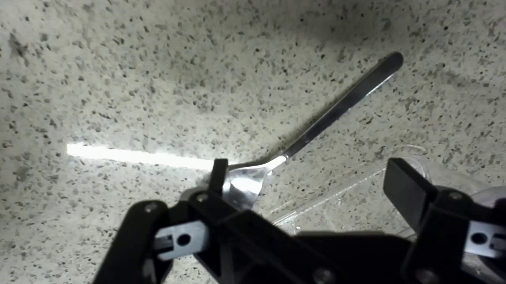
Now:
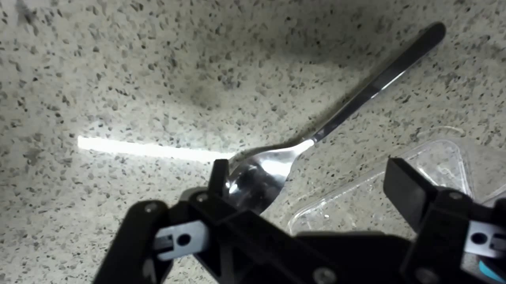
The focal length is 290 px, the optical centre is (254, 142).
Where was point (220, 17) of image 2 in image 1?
[195, 50]
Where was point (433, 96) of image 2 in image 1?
[394, 117]
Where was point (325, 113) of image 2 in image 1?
[294, 133]
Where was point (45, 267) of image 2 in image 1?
[32, 275]
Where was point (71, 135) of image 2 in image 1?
[57, 154]
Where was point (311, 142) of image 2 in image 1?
[283, 159]
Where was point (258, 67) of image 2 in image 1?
[230, 93]
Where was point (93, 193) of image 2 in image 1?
[77, 207]
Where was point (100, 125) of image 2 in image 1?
[84, 145]
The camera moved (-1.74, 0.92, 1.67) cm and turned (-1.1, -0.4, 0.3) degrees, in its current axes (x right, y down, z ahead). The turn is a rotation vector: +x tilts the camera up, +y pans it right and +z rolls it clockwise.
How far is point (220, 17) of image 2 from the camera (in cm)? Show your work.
Match in image 1: (195, 50)
Lens distortion: small
Corrected for the turn = (195, 50) rotated by (1.1, 0.4, -0.3) degrees = (196, 44)
Disparity in y = 44 - 17 = 27 px
Pixels from centre = 44 - 142 = -98 px
Depth = (focal length · move down - pixels from centre · move ahead) / disparity = (290 · 0.92 - (-98) · 1.67) / 27 = (266.8 - (-163.66)) / 27 = 430.46 / 27 = 15.9 cm
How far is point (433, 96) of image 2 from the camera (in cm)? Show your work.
Match in image 1: (394, 117)
Lens distortion: small
Corrected for the turn = (394, 117) rotated by (1.1, 0.4, -0.3) degrees = (397, 111)
Disparity in x = 397 - 433 = -36 px
Pixels from centre = 397 - 254 = 143 px
Depth = (focal length · move right - pixels from centre · move ahead) / disparity = (290 · (-1.74) - 143 · 1.67) / (-36) = (-504.6 - 238.81) / (-36) = -743.41 / (-36) = 20.7 cm
